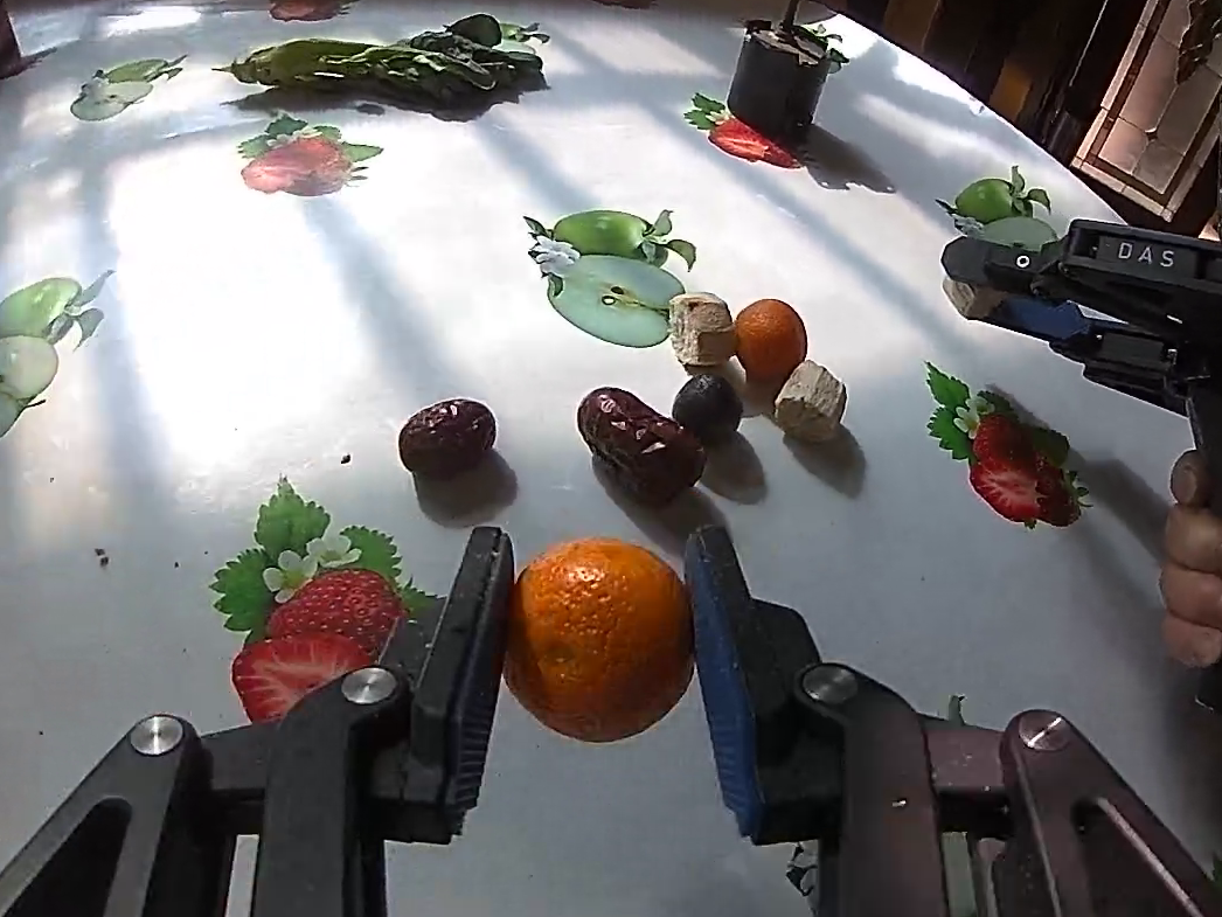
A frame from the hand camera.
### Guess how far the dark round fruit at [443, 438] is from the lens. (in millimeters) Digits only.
213

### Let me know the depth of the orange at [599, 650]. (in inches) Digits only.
4.1

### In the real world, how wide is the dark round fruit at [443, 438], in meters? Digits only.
0.031

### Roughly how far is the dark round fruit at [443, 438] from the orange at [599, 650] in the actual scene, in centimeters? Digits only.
12.1

